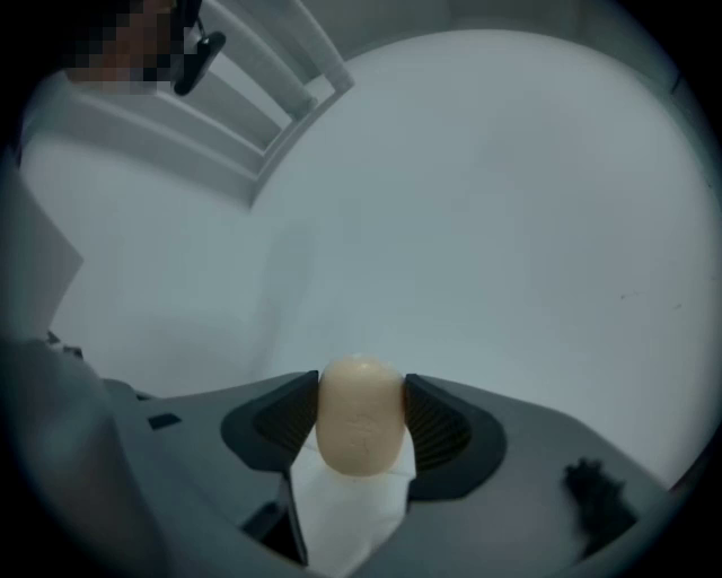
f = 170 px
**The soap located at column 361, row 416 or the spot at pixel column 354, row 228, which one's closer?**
Should be the soap located at column 361, row 416.

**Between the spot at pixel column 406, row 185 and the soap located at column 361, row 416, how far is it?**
That's roughly 379 mm.

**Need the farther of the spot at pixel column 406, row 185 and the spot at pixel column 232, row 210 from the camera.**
The spot at pixel column 232, row 210 is more distant.

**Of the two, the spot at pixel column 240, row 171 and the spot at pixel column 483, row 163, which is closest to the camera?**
The spot at pixel column 483, row 163 is nearer.

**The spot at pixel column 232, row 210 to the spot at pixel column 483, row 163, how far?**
Approximately 804 mm.

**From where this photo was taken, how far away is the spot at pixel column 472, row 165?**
Roughly 260 mm.

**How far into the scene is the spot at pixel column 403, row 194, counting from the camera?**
Close to 318 mm.

